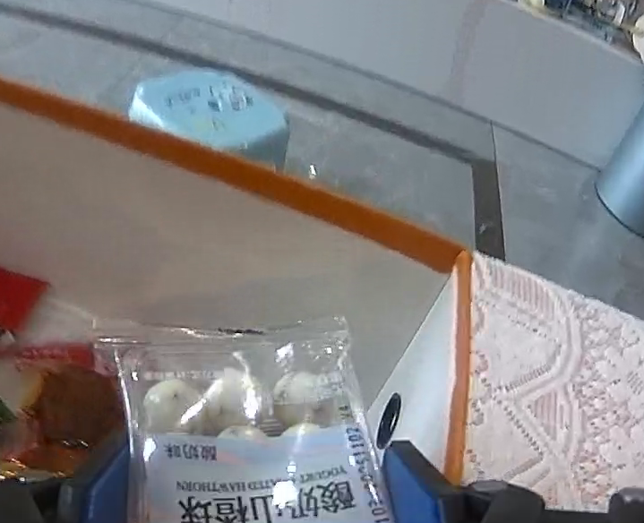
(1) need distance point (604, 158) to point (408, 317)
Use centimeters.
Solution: The estimated distance from point (408, 317) to point (604, 158) is 152.1cm.
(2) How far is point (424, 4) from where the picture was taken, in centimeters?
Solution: The range from the camera to point (424, 4) is 144.5cm.
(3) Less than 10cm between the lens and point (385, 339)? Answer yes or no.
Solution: No.
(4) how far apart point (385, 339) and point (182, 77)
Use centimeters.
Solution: A string stretched from point (385, 339) to point (182, 77) would measure 86.3cm.
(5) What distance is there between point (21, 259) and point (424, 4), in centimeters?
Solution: The distance separating point (21, 259) and point (424, 4) is roughly 135.1cm.
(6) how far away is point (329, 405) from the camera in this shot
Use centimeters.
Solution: Point (329, 405) is at a depth of 13.8cm.
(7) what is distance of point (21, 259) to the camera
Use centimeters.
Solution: From where the picture was taken, point (21, 259) is about 28.8cm away.
